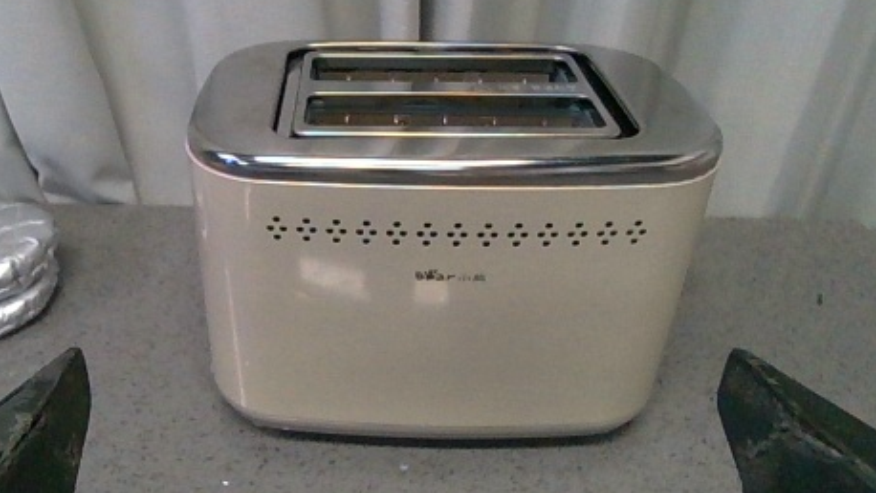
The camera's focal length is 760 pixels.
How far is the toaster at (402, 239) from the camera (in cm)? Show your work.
Real size ~ 22.6 cm
Edge pixels: (199, 239), (695, 239)
Size in pixels = 695 - 199 = 496 px
Depth = focal length * real size / size in pixels = 760 * 22.6 / 496 = 34.6 cm
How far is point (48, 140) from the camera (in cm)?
58.6
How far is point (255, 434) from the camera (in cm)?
41.9
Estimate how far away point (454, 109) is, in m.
0.372
